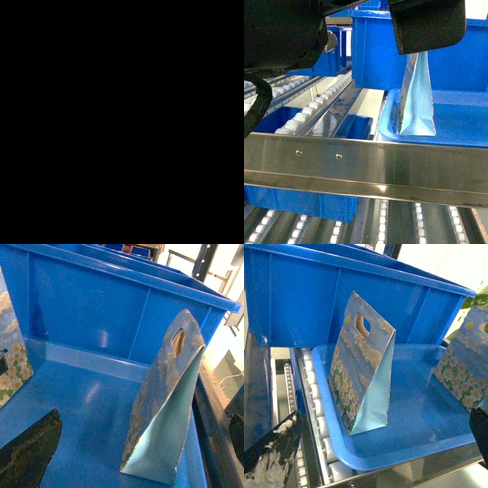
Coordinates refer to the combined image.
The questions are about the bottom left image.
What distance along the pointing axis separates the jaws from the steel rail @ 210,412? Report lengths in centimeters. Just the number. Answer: 16.2
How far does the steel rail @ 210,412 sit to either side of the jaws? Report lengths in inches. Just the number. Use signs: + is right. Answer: 4.5
